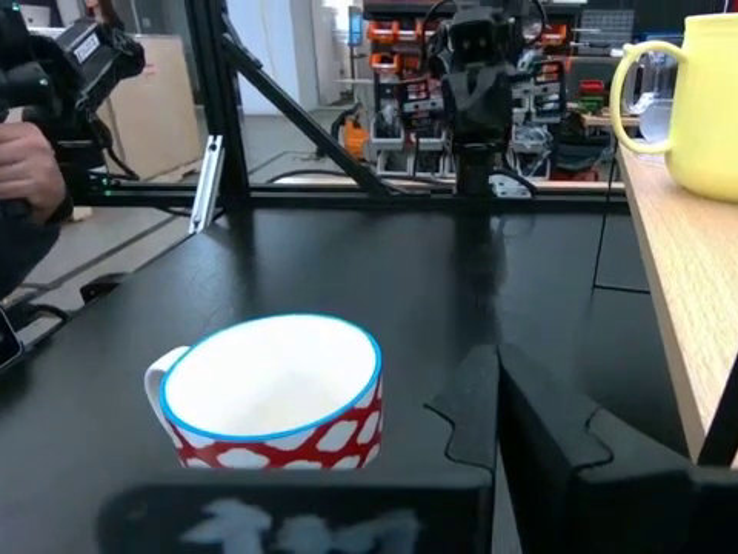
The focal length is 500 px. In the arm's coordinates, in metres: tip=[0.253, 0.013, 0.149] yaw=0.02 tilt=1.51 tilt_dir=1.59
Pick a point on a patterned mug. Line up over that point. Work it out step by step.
Patterned mug: pixel (266, 393)
Spot straight below the gripper: below the picture
Gap right in the picture ≈ -0.094 m
Gap up in the picture ≈ 0.094 m
Picture right, in the arm's axes = (cos(yaw), sin(yaw)) = (cos(0.02), sin(0.02)) = (1.000, 0.020)
Picture up, in the arm's axes = (-sin(yaw), cos(yaw)) = (-0.020, 1.000)
Move = gap right · picture right + gap up · picture up = -0.094 · (1.000, 0.020) + 0.094 · (-0.020, 1.000) = (-0.096, 0.092) m
Target = tip + move = (0.253, 0.013) + (-0.096, 0.092) = (0.157, 0.105) m
Length of the move = √((-0.096)² + 0.092²) = 0.133 m
Already lined up (within 0.02 m)? 0.133 ≥ 0.02, so no
